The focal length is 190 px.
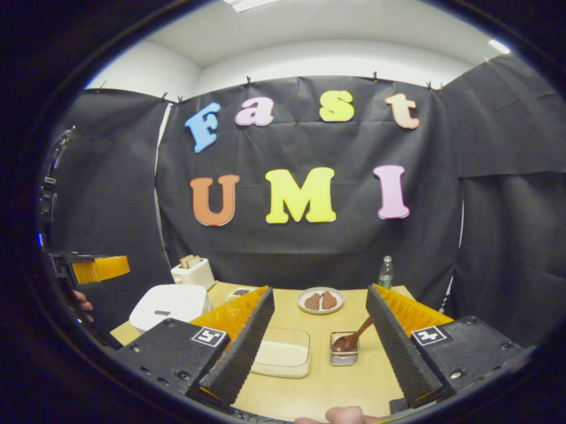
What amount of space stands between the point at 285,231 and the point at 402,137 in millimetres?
880

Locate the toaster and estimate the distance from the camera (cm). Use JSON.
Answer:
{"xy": [193, 272], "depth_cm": 74.4}

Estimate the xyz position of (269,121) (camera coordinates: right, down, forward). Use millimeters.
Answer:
(-97, -577, 954)

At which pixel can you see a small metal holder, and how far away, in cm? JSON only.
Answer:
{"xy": [345, 356], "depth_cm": 29.4}

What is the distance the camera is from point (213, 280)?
2.939 ft

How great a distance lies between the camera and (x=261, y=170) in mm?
966

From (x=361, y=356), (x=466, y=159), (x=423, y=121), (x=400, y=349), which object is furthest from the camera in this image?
(x=423, y=121)

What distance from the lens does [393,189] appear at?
82.4cm

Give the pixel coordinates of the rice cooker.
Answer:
(169, 303)

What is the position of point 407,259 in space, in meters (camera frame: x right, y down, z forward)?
(0.633, 0.282, 0.787)

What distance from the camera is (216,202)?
988 mm

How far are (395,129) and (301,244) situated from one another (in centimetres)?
90.3

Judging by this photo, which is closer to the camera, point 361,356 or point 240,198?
point 361,356

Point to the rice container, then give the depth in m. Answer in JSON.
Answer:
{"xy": [284, 353], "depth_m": 0.388}

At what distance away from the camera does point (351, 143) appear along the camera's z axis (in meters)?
0.90

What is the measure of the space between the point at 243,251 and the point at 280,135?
72.9cm

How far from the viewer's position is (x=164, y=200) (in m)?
0.97

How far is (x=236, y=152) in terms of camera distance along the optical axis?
38.36 inches

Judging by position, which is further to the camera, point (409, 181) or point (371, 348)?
point (409, 181)

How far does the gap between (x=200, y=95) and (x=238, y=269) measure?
4.203 ft

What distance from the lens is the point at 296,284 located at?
908mm
